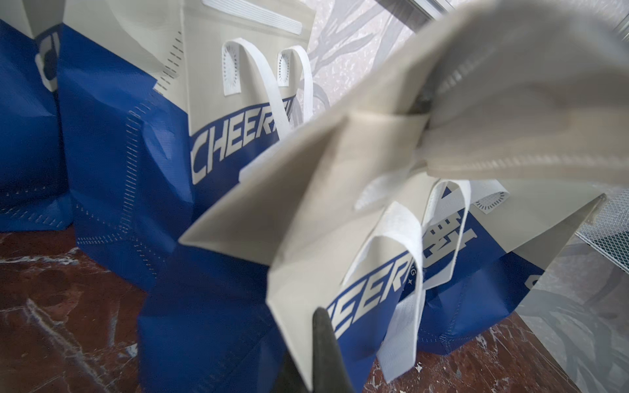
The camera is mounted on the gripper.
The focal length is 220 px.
How long would a straight line from point [320, 75] to point [68, 148] be, in metres?
Answer: 0.420 m
Depth estimate for point [479, 338], please. Report lengths in metres.
Answer: 0.403 m
What's the distance from my viewpoint to point [330, 40], in metres?
Answer: 0.435 m
Using depth, how far is point [170, 186] from point [155, 192], in metres?
Answer: 0.023 m
Hey, which is nearer the camera, point [68, 148] or point [320, 75]?
Answer: Point [68, 148]
